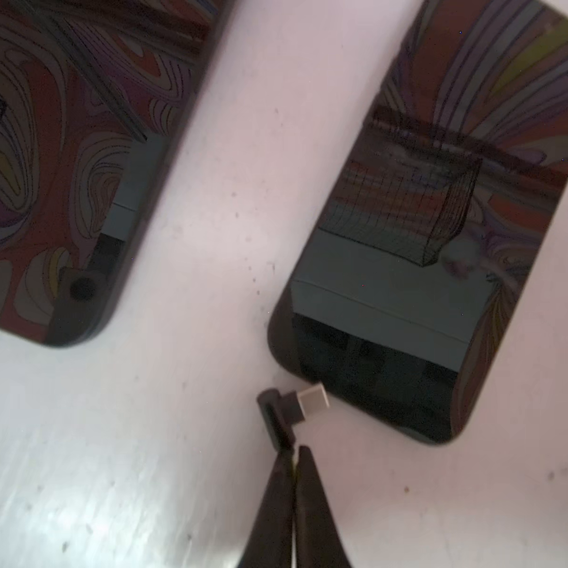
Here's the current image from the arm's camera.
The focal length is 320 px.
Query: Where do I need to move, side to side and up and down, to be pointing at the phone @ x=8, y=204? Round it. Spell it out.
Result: Left by three inches, up by three inches
